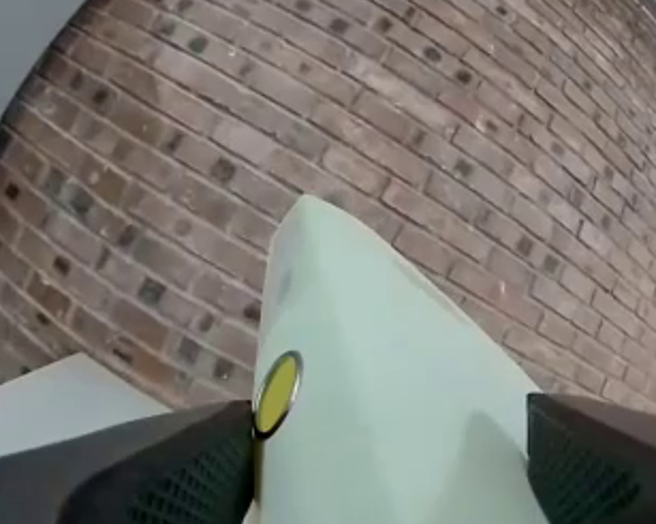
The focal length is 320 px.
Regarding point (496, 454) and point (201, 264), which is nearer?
point (496, 454)

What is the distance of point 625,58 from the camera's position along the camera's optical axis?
577mm

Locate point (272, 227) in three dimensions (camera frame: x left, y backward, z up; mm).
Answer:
(93, -546, 57)

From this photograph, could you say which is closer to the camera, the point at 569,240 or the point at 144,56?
the point at 144,56

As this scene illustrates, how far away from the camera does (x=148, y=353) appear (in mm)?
538

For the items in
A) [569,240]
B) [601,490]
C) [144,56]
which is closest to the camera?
[601,490]

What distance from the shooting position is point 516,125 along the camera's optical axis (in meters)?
0.563

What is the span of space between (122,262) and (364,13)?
64.0 cm

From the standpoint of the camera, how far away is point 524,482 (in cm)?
7.0

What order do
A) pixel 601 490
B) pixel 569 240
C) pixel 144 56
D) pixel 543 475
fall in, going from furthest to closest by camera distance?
pixel 569 240
pixel 144 56
pixel 543 475
pixel 601 490

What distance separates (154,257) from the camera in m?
0.536

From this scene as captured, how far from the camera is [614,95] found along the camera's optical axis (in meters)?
0.576

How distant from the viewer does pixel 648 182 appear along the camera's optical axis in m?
0.586

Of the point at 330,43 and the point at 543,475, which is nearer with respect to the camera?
the point at 543,475

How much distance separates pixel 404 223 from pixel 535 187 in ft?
0.997

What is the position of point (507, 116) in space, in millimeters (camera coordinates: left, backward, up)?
(-362, -561, 307)

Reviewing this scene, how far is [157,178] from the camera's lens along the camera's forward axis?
0.534 meters

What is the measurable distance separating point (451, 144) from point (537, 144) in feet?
0.692

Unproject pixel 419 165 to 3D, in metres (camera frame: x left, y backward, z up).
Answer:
(-0.163, -0.555, 0.177)

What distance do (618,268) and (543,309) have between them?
0.867 feet

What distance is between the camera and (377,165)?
0.551 metres

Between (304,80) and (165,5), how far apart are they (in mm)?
341

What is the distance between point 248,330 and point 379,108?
45.3 cm
